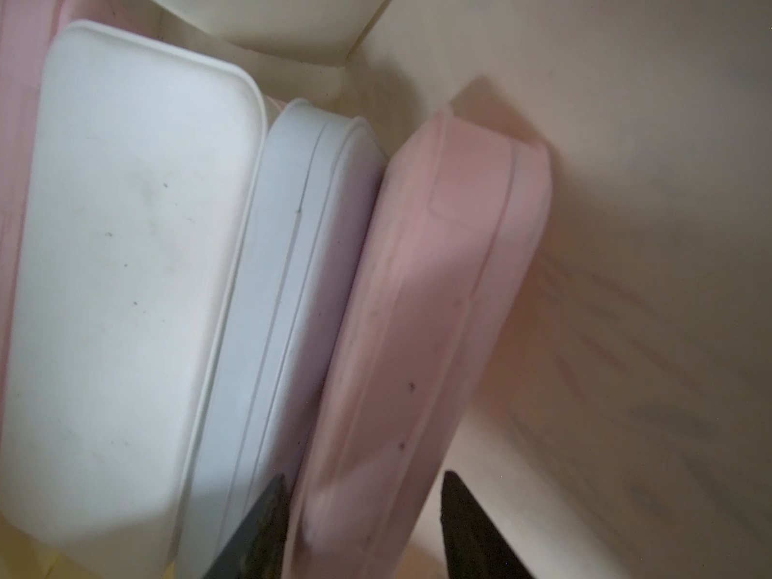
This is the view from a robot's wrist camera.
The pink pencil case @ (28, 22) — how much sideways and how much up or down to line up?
Left: 0.107 m / up: 0.115 m.
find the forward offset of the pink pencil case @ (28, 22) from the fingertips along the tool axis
0.068 m.
